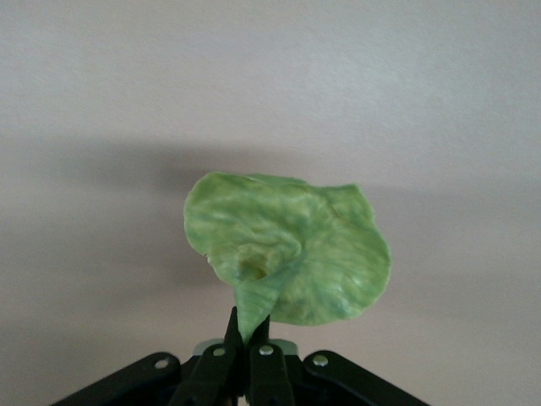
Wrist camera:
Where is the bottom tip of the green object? Between the gripper's black fingers
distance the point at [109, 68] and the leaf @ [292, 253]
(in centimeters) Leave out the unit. 18.4
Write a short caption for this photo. Green leaf in a robot gripper
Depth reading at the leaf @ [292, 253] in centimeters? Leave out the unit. 14.9
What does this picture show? A black gripper holds a wrinkled green leaf, which looks like lettuce, in front of a plain pale surface.
